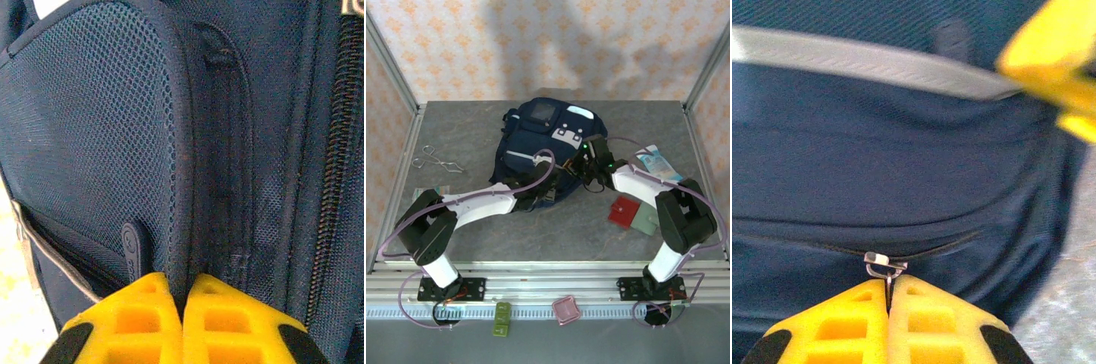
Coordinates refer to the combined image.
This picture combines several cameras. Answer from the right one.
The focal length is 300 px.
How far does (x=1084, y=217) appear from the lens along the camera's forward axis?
0.649 feet

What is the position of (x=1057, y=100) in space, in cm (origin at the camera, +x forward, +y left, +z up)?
(9.5, -4.4, 2.5)

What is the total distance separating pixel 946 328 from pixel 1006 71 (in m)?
0.081

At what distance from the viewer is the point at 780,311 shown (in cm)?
12.4

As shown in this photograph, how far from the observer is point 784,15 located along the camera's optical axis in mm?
95

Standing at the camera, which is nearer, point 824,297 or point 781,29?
point 781,29

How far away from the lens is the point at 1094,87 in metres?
0.077

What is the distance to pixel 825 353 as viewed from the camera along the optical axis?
5.9 centimetres

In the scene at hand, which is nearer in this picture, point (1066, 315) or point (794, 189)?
point (794, 189)

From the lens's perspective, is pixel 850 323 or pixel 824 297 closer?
pixel 850 323

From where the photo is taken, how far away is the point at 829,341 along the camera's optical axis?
0.194ft

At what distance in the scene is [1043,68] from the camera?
83mm

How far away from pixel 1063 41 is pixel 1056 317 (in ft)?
0.520

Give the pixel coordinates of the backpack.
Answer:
(840,167)

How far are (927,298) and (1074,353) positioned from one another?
0.148 meters

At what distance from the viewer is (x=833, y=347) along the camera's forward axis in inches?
2.33

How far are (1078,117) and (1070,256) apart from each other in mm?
117

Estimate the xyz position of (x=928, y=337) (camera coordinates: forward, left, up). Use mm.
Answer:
(61, -3, -32)
